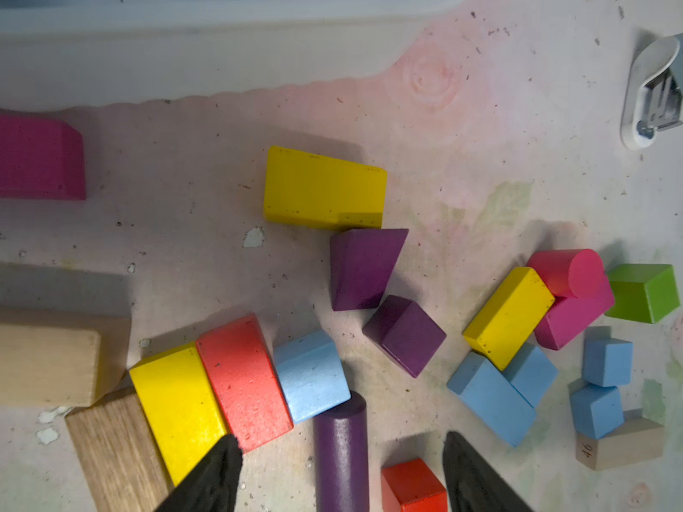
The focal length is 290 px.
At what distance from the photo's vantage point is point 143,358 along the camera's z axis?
0.137 m

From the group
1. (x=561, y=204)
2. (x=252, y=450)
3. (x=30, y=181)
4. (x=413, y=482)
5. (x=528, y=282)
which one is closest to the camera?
(x=30, y=181)

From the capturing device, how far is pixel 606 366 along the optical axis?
207mm

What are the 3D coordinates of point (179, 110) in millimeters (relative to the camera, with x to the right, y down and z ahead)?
(-78, -65, 141)

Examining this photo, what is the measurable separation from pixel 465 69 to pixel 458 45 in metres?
0.014

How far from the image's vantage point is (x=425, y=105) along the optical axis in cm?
17.8

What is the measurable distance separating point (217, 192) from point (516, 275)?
18.8cm

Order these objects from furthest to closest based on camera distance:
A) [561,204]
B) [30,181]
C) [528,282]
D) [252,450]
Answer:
[561,204], [528,282], [252,450], [30,181]

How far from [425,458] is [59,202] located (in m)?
0.240

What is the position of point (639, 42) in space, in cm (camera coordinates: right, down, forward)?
(22.4, -15.0, 22.8)

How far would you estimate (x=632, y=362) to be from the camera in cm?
23.7

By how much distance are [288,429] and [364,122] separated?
0.529 ft

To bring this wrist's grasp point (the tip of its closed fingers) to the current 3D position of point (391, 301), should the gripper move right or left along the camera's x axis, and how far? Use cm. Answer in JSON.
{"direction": "right", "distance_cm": 2.9}

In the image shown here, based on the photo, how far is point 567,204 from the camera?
0.697ft

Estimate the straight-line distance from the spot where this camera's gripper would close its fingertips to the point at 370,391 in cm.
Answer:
8.3

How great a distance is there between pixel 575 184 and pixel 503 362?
0.445 ft

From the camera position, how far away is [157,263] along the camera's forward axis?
0.455 ft

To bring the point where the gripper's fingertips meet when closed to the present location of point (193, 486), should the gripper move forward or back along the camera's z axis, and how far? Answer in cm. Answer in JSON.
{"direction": "back", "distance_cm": 2.5}

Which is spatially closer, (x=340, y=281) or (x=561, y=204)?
(x=340, y=281)

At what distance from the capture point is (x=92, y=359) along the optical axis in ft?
0.365

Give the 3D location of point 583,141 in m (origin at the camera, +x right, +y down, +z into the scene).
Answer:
(0.176, -0.078, 0.215)

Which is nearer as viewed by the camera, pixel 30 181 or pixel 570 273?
pixel 30 181

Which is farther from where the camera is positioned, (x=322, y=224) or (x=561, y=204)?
(x=561, y=204)

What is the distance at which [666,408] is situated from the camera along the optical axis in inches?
9.92

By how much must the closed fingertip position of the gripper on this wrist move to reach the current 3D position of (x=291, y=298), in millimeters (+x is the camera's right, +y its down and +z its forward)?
(-27, -34, 65)

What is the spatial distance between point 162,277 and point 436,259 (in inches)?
6.04

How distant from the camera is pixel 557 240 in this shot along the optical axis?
21.0cm
